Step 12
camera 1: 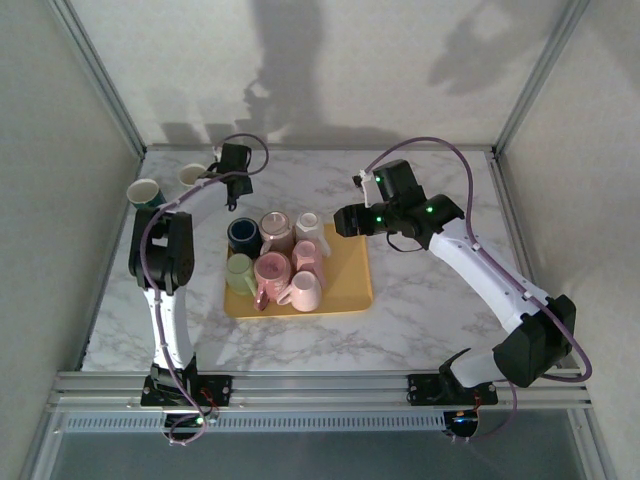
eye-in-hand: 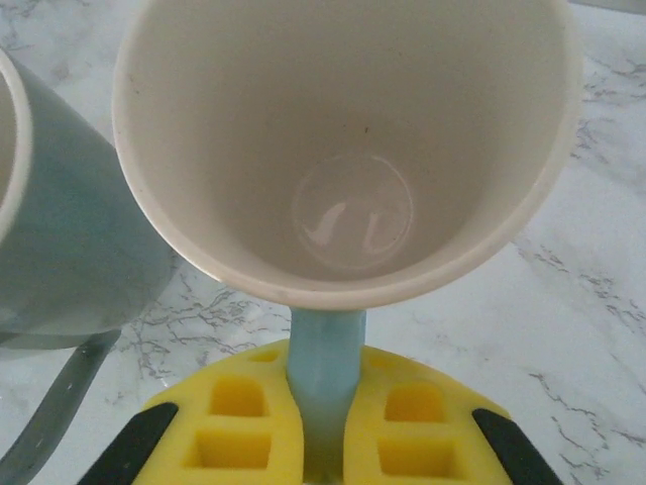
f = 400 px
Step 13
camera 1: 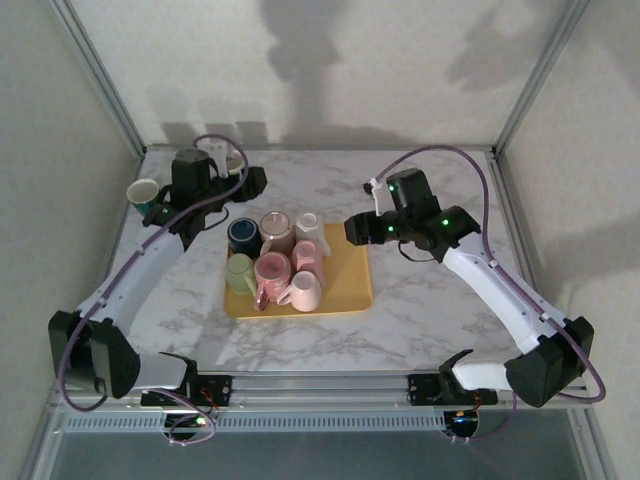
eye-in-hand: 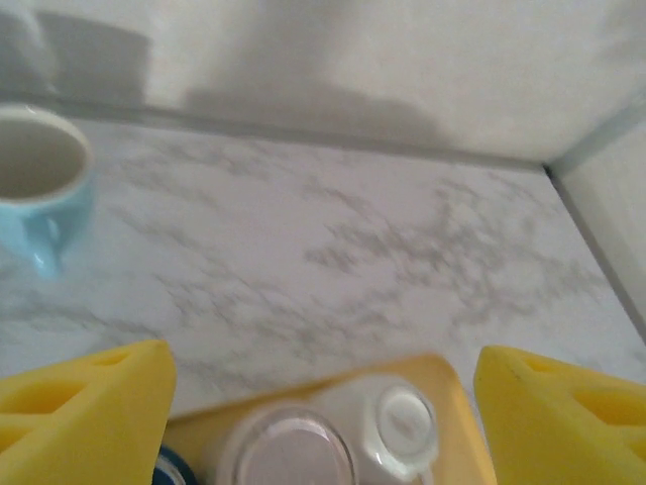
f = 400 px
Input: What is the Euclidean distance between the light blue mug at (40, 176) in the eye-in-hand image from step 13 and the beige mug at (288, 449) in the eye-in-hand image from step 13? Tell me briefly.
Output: Estimated: 27.3 centimetres.
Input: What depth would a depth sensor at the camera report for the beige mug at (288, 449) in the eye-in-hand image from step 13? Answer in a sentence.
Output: The beige mug at (288, 449) in the eye-in-hand image from step 13 sits about 22.3 centimetres away.
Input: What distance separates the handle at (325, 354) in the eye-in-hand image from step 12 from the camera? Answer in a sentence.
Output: That's 7.1 centimetres.
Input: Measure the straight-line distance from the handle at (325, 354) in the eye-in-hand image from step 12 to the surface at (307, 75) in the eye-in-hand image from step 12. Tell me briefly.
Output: About 7.6 centimetres.
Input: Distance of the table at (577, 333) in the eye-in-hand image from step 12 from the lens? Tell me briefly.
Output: Depth: 16.1 centimetres.
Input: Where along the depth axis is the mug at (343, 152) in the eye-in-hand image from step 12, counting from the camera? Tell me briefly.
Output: Close to 13.1 centimetres.
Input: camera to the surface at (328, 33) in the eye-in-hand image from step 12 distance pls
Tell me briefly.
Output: Roughly 10.0 centimetres from the viewpoint.
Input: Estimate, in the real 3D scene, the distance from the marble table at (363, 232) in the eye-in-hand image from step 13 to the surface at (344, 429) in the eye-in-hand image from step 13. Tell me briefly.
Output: Just about 26.8 centimetres.
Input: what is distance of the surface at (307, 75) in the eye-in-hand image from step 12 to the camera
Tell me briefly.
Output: Maybe 10.9 centimetres.
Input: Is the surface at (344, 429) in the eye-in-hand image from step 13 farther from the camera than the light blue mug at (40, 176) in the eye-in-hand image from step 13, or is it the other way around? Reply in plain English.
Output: Farther: the light blue mug at (40, 176) in the eye-in-hand image from step 13
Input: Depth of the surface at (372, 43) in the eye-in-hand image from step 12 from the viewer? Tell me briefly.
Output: Roughly 10.0 centimetres from the viewpoint.
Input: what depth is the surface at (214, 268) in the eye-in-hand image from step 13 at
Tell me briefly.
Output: About 38.7 centimetres from the camera.
